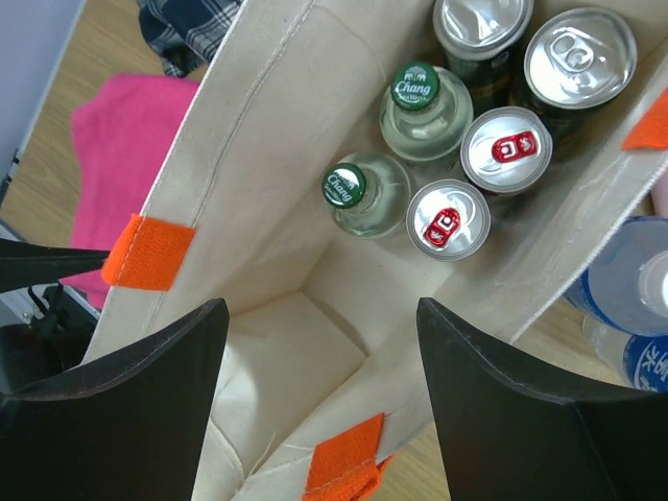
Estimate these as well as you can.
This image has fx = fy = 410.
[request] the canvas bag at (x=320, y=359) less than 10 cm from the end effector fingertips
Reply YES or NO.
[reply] NO
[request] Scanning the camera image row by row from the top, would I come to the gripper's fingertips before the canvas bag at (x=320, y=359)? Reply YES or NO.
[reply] YES
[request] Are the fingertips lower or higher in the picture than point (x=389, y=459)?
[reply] higher
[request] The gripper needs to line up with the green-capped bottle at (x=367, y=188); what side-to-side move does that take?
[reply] 2.5 cm to the right
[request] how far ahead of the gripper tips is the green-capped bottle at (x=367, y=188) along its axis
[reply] ~10.6 cm
